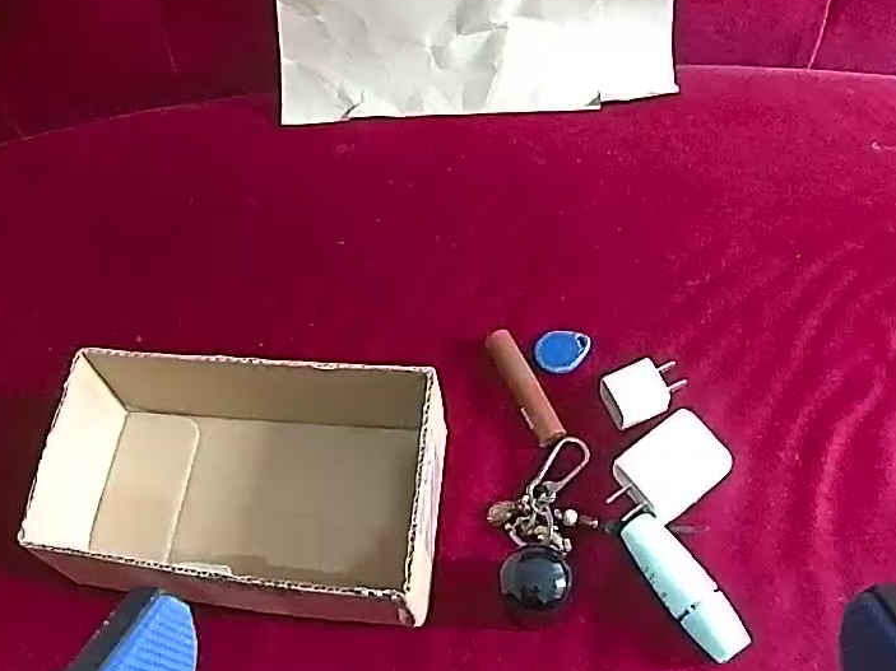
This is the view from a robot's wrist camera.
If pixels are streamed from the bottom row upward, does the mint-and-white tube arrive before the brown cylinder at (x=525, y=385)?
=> Yes.
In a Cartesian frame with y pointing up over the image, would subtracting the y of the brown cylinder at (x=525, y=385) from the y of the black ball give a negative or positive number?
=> Negative.
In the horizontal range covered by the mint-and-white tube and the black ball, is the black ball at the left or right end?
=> Left.
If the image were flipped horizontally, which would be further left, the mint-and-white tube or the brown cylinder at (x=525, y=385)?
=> The mint-and-white tube.
